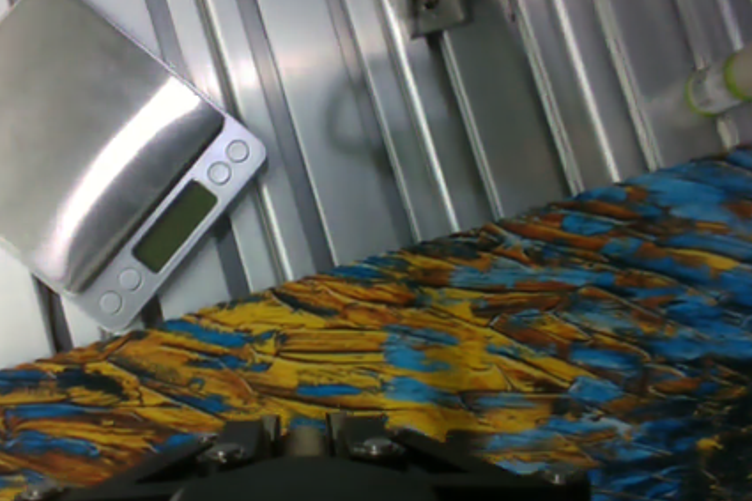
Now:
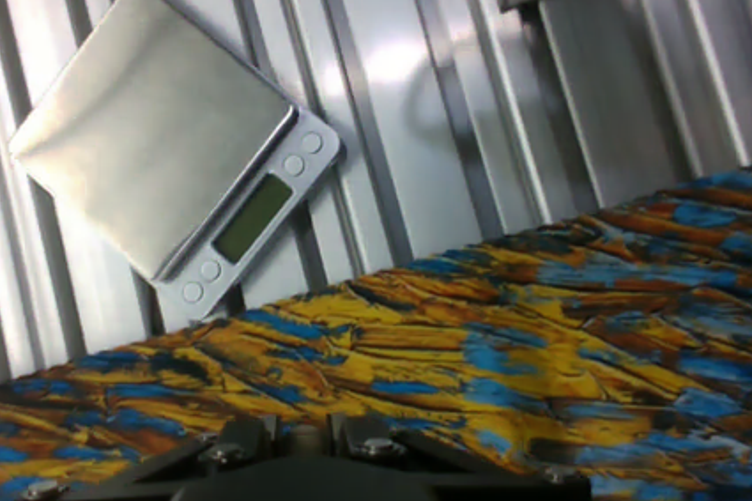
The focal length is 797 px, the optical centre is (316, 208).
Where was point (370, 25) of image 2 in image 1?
[288, 40]
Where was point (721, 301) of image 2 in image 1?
[603, 299]
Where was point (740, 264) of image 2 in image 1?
[617, 266]
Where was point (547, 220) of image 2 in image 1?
[456, 229]
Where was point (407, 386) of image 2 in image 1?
[331, 389]
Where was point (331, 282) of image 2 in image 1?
[254, 290]
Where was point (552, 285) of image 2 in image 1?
[462, 288]
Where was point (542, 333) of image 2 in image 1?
[454, 332]
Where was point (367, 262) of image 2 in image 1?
[289, 270]
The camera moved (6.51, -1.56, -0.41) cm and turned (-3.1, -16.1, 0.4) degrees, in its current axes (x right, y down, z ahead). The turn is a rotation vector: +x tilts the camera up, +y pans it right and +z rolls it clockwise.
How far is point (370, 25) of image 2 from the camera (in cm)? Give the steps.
Match in image 1: (288, 40)
Lens distortion: small
With the camera's turn undone = (288, 40) rotated by (3.1, 16.1, -0.4) degrees = (516, -12)
Parallax in x = 516 − 370 = 146 px
Pixels from centre = 516 − 316 = 200 px
Depth = (focal length × move right − pixels from centre × move ahead) / parallax = (797 × 6.51 − 200 × (-0.41)) / 146 = (5188.47 − (-82)) / 146 = 5270.47 / 146 = 36.1 cm
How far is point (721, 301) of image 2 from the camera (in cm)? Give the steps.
Match in image 1: (603, 299)
Lens distortion: small
With the camera's turn undone = (603, 299) rotated by (3.1, 16.1, -0.4) degrees = (891, 263)
Parallax in x = 891 − 721 = 170 px
Pixels from centre = 891 − 316 = 575 px
Depth = (focal length × move right − pixels from centre × move ahead) / parallax = (797 × 6.51 − 575 × (-0.41)) / 170 = (5188.47 − (-235.75)) / 170 = 5424.22 / 170 = 31.9 cm
